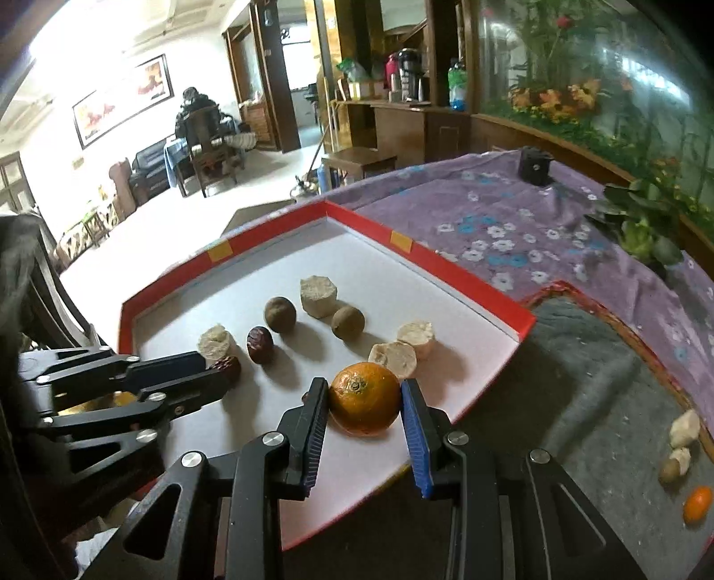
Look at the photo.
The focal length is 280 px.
The distance from the camera to the surface at <268, 369> is 18 centimetres.
In the depth comparison of the surface at <387, 457> and the surface at <196, 177>, the closer one is the surface at <387, 457>.
From the lens, the surface at <143, 252> is about 192 centimetres away.
The depth of the surface at <165, 260> is 175 centimetres.
